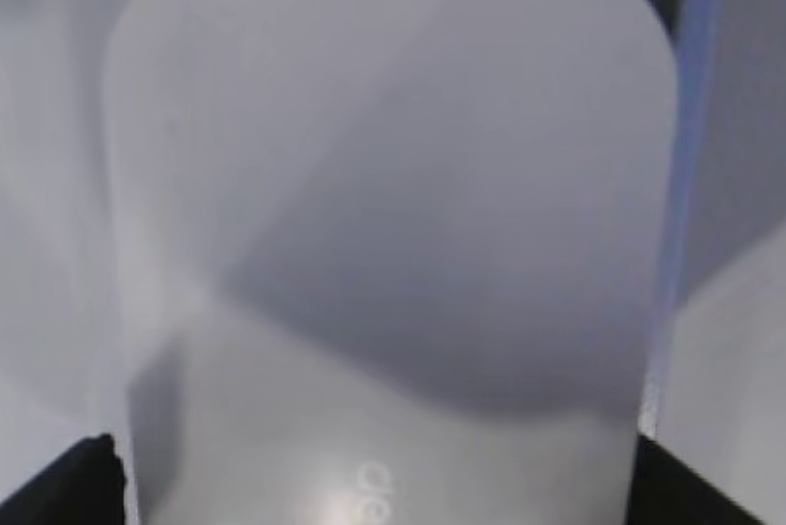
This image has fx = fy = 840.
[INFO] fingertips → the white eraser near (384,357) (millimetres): 32
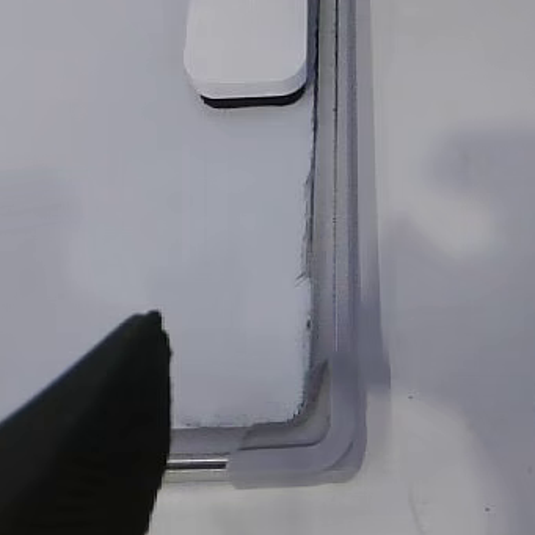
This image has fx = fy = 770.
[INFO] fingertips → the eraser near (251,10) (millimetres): 313
